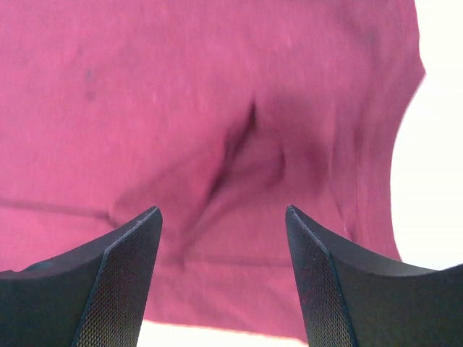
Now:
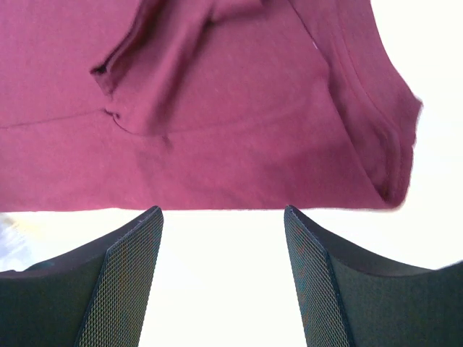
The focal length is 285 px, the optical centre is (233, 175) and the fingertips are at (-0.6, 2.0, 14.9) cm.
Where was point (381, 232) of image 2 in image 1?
out of view
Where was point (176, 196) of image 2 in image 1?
[184, 316]
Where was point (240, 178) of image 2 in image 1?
[255, 311]
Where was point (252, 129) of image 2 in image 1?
[273, 272]
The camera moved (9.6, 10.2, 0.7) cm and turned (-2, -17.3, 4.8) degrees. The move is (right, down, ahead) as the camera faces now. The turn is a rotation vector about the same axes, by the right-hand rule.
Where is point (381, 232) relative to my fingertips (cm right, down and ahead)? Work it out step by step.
Same point in image 1: out of view, so can't triangulate
Estimated depth ≈ 18.9 cm
Right of the camera = (x - centre x) * depth / focal length = (381 - 233) * 18.9 / 285 = 9.8 cm
Down from the camera = (y - centre y) * depth / focal length = (232 - 175) * 18.9 / 285 = 3.8 cm
From the fingertips = (right, down, depth) - fingertips = (9.8, 3.8, 18.9) - (-0.6, 2.0, 14.9) = (10.4, 1.8, 4.0) cm
Between the fingers? no
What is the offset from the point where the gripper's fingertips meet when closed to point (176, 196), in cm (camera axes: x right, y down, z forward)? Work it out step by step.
Same point in image 1: (184, 316)
Lens distortion: small
Without the rotation = (184, 316) rotated by (2, 17.3, -4.8) degrees = (282, 304)
Parallax in y = 304 - 196 = 108 px
Pixels from centre = 304 - 175 = 129 px
Depth = (focal length * move down - pixels from centre * move ahead) / parallax = (285 * 10.2 - 129 * 0.7) / 108 = (2907 - 90.3) / 108 = 2816.7 / 108 = 26.1 cm
Right of the camera = (x - centre x) * depth / focal length = (176 - 233) * 26.1 / 285 = -5.2 cm
Down from the camera = (y - centre y) * depth / focal length = (196 - 175) * 26.1 / 285 = 1.9 cm
From the fingertips = (right, down, depth) - fingertips = (-5.2, 1.9, 26.1) - (-0.6, 2.0, 14.9) = (-4.6, -0.1, 11.2) cm
Between the fingers? no
